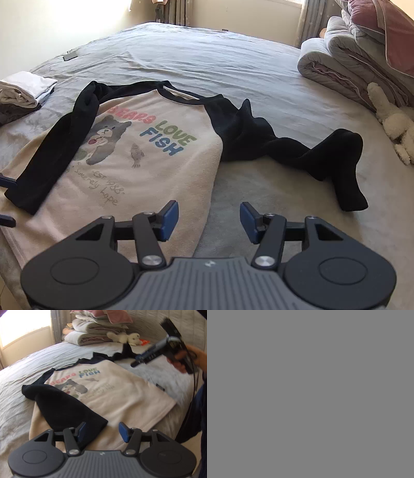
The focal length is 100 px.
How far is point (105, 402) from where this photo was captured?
24.0cm

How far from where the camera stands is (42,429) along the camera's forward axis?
0.602ft

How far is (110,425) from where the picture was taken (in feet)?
0.615

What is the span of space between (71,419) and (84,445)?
0.067 m

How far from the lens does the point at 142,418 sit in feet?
0.645

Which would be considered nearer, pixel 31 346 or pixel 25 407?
pixel 25 407

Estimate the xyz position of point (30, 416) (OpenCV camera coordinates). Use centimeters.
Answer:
(-20.4, 4.5, 21.8)

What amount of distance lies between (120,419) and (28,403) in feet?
0.979

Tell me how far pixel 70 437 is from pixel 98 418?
120mm

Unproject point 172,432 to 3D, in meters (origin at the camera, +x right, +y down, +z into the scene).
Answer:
(0.160, 0.071, 0.170)

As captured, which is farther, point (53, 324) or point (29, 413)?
point (53, 324)

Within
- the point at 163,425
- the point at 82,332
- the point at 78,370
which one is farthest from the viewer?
the point at 82,332

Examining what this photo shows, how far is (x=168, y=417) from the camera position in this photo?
0.632 ft

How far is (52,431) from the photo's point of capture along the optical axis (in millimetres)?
86

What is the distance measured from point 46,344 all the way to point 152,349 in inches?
100.26

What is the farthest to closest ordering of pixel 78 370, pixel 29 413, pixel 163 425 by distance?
1. pixel 78 370
2. pixel 29 413
3. pixel 163 425

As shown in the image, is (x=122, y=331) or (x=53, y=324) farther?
(x=53, y=324)

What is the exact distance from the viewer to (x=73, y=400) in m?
0.231

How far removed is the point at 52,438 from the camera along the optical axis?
0.077 metres

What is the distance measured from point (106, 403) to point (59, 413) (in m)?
0.116

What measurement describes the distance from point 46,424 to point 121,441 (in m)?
0.168

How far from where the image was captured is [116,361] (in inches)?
17.82

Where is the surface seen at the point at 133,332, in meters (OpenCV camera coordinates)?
(0.370, -0.822, 0.893)
